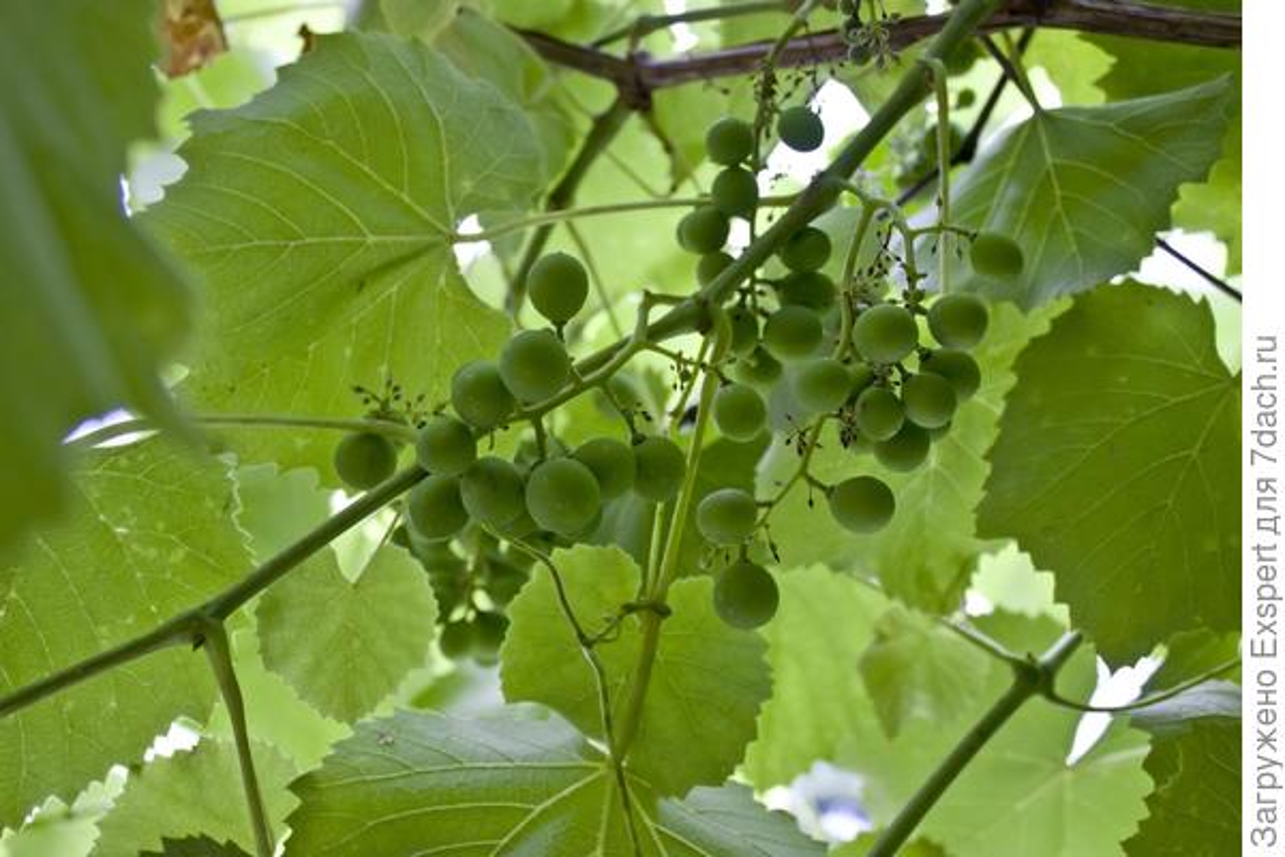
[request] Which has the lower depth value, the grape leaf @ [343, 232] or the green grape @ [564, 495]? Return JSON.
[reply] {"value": "green grape"}
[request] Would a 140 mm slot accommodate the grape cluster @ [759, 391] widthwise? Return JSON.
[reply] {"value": true}
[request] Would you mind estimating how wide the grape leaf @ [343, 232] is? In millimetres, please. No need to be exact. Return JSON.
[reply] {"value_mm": 97}
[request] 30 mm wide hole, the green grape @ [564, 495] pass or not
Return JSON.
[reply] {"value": true}
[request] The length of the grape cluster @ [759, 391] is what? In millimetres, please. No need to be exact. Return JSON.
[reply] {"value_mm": 130}
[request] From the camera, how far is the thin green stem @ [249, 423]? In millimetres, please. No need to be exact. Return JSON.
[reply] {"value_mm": 488}
